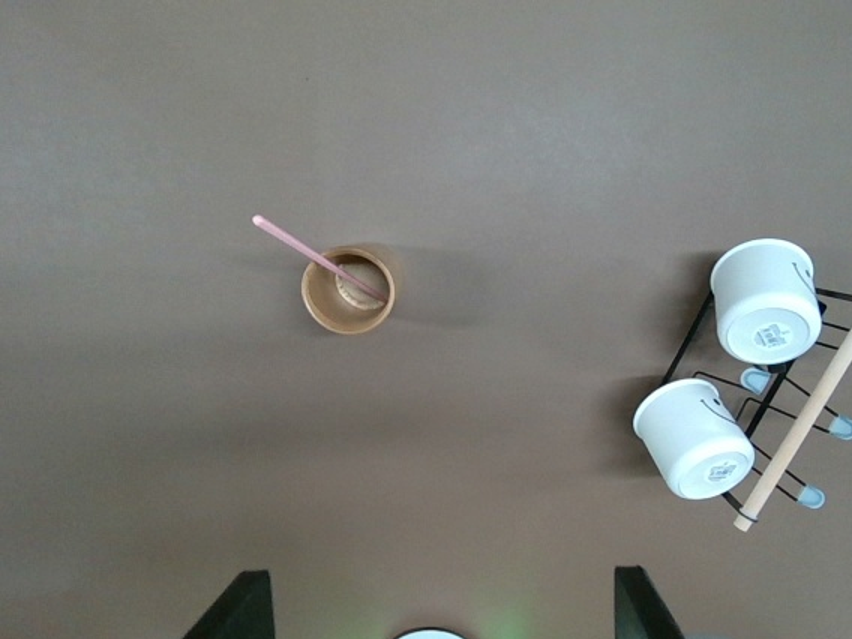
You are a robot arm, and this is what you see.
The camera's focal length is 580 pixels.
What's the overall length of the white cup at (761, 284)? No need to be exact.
120 millimeters
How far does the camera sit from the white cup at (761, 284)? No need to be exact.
518 millimeters
